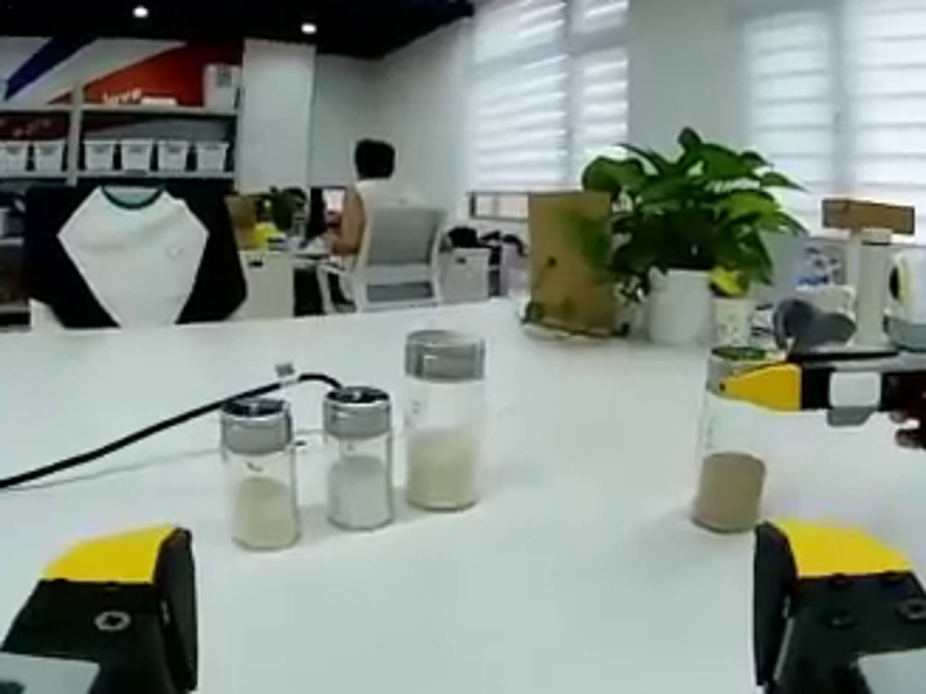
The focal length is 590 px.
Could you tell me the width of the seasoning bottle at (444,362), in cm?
Probably around 5.0 centimetres.
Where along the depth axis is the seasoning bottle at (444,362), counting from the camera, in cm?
38.3 centimetres, roughly.
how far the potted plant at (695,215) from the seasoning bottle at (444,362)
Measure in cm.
63.0 centimetres or so.
